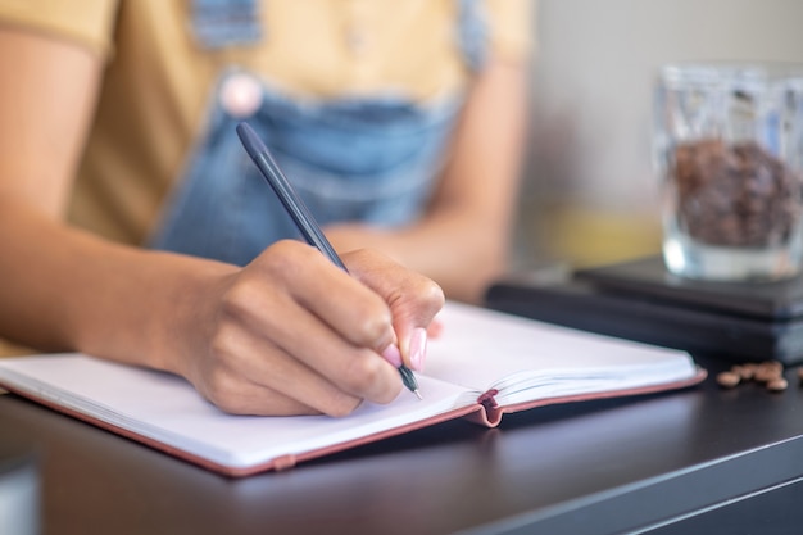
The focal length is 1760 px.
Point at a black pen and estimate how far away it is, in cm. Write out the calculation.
Location: (299, 212)
Edge pixels: (240, 125), (420, 397)
Size in pixels = √((420 - 240)² + (397 - 125)²) = 326 px
Physical size ≈ 13.2 cm
Distance from the camera = focal length · physical size / size in pixels = 1760 · 13.2 / 326 = 71.3 cm
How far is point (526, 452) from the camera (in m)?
0.671
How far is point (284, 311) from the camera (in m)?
0.670
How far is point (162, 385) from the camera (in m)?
0.739
